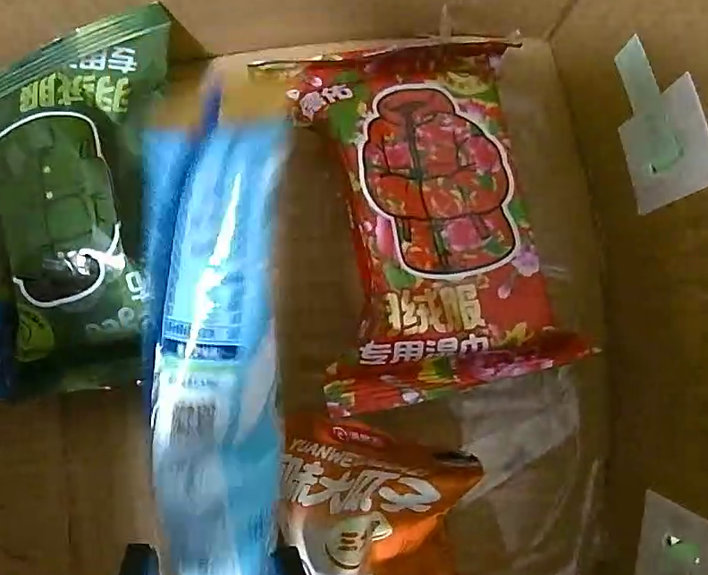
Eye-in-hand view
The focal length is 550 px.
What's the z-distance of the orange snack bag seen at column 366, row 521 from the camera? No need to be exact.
Around 13 cm
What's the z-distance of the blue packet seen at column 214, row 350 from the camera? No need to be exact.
Around 11 cm
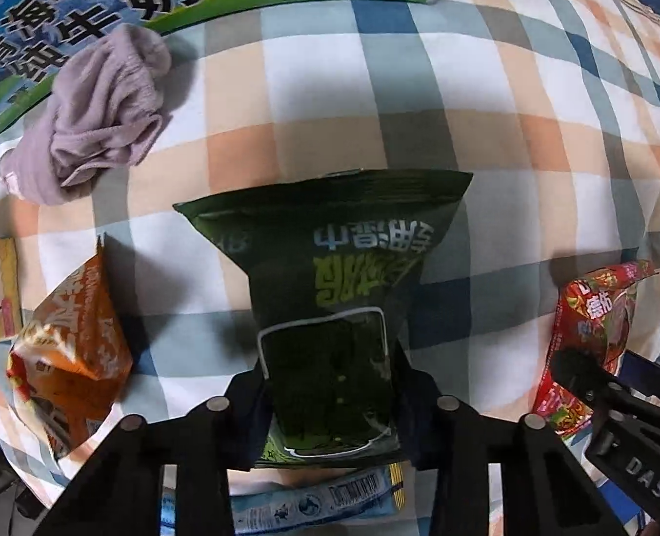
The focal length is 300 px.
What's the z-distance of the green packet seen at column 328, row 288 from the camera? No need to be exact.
Around 8 cm
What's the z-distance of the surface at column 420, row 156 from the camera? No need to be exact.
Around 12 cm
